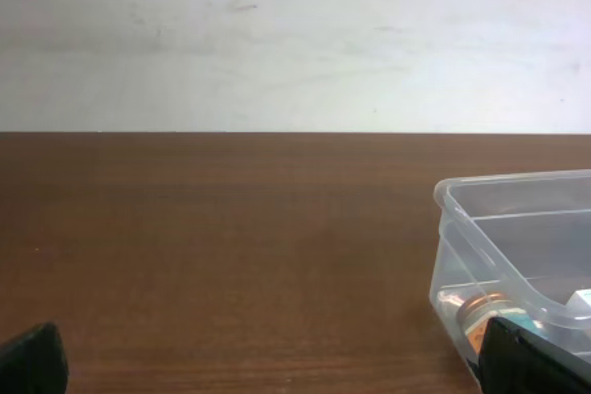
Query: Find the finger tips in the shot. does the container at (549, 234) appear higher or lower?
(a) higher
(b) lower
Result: a
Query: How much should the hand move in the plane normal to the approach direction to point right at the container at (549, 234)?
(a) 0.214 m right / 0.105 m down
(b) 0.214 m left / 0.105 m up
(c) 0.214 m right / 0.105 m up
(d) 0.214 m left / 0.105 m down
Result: a
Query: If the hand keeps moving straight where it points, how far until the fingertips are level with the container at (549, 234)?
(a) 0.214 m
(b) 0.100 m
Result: a
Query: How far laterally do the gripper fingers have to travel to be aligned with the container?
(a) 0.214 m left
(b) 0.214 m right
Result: b
